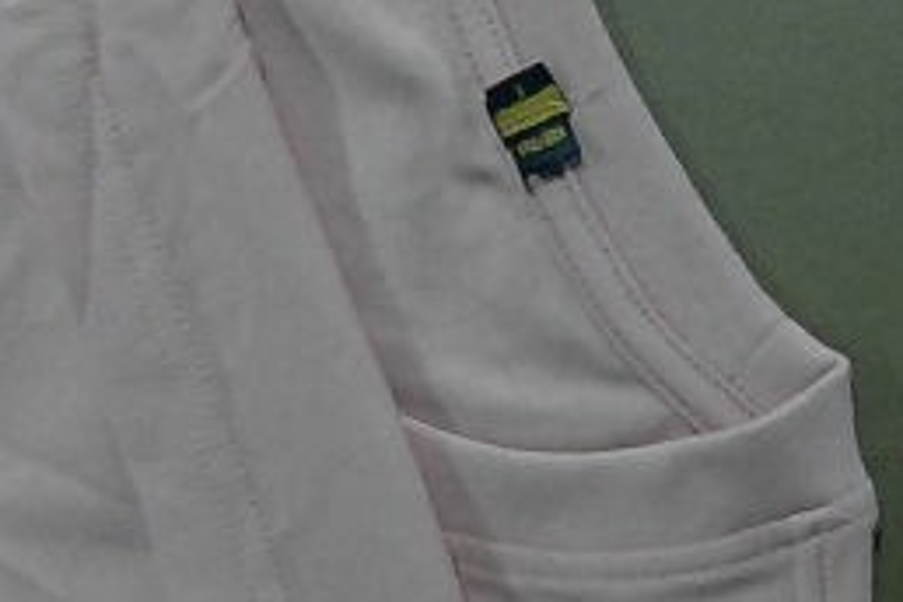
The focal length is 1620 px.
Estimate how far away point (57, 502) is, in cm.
28.4
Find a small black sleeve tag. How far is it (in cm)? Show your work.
Location: (526, 103)
Edges: (512, 75), (559, 169)
Size in the image = sqrt((559 - 512)^2 + (169 - 75)^2) = 105 px
True size ≈ 1.8 cm
Depth = focal length * true size / size in the image = 1620 * 1.8 / 105 = 27.8 cm
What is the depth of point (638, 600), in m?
0.259
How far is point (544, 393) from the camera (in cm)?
26.6
